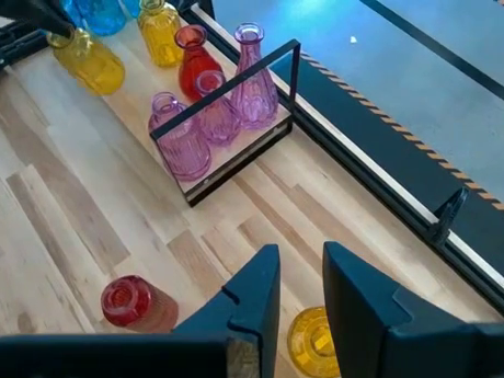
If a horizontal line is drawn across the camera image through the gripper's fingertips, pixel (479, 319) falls below it.
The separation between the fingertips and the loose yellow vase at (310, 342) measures 29 centimetres.
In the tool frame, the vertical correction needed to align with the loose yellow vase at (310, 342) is 22 centimetres down.
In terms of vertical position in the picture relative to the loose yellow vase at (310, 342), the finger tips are further up.
